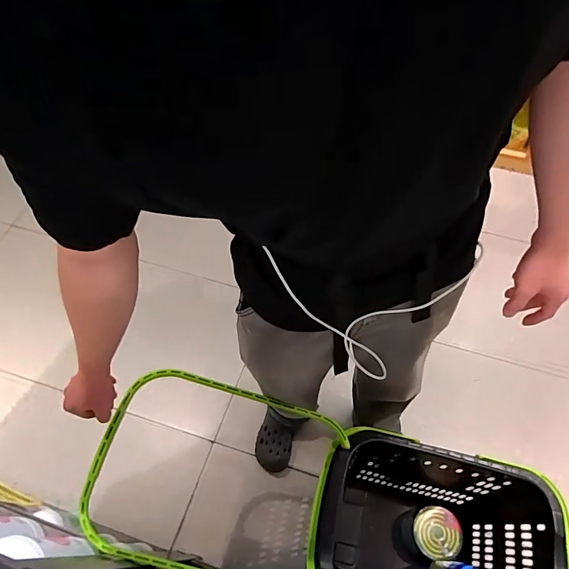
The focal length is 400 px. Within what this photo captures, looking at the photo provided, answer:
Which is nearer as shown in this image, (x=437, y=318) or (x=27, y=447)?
(x=437, y=318)

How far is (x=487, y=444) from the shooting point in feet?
4.418

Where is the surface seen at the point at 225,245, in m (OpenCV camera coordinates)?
(-0.261, -0.143, 1.822)

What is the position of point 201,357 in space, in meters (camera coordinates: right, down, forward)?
(-0.341, 0.318, 1.610)

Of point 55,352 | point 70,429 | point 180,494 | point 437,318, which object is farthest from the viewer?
point 55,352

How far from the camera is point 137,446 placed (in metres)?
1.291

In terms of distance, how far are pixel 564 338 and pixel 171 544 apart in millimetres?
1591

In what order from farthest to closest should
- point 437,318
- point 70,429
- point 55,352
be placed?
point 55,352, point 70,429, point 437,318

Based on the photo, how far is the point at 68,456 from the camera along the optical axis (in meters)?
1.298

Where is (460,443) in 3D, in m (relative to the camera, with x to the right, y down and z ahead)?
(0.639, 0.590, 1.379)

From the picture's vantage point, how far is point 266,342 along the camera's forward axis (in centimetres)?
65.5

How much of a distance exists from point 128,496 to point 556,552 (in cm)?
116.2

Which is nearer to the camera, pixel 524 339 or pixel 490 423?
pixel 490 423

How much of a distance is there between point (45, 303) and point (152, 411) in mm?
662

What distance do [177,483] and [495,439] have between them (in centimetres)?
111.2

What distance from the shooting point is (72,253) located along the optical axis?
473 mm

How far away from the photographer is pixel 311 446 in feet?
4.131

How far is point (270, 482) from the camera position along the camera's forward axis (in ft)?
3.978

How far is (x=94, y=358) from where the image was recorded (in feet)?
1.880

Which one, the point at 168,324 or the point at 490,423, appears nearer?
the point at 490,423

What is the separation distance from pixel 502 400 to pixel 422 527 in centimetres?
63.6

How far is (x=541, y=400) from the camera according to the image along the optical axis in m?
1.421

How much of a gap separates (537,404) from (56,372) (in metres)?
1.770
